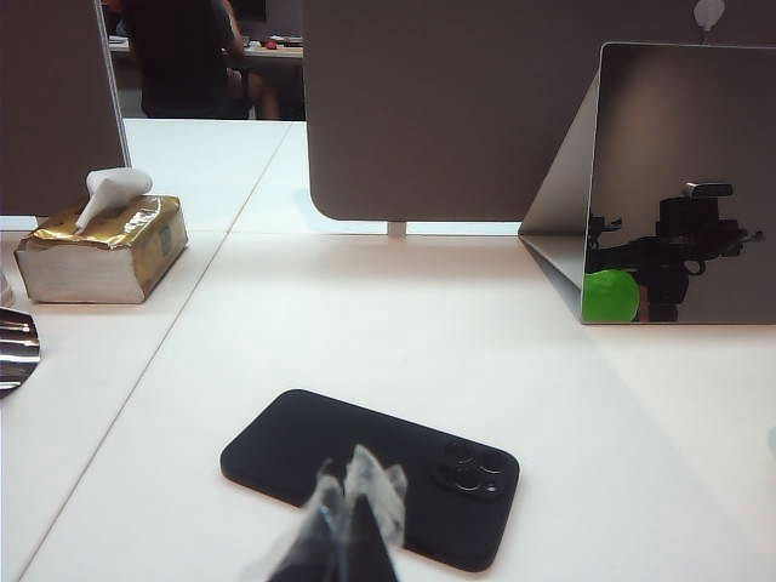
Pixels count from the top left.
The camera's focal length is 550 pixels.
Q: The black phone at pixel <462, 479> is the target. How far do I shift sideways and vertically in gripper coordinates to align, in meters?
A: right: 0.043 m and down: 0.158 m
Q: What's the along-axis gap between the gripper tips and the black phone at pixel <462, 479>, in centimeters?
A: 15.2 cm
